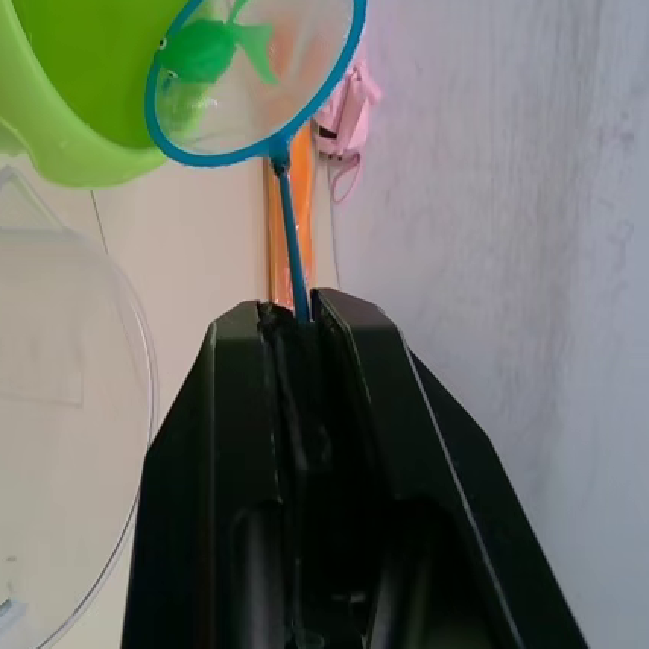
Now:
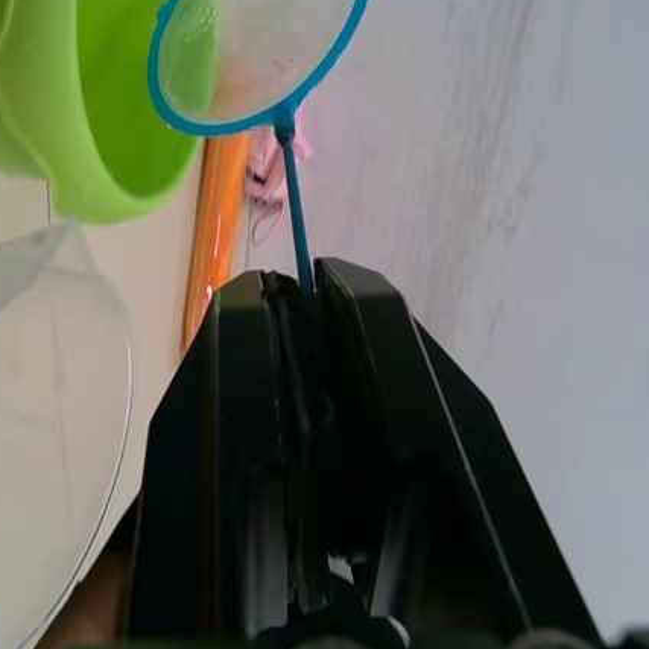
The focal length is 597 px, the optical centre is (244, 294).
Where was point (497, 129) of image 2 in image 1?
[595, 27]
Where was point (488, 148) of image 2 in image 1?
[586, 50]
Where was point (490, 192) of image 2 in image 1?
[595, 100]
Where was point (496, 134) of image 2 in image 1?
[594, 32]
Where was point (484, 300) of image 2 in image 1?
[603, 224]
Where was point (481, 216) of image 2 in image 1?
[587, 130]
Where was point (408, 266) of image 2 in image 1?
[509, 200]
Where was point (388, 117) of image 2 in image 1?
[463, 39]
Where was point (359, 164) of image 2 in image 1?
[438, 98]
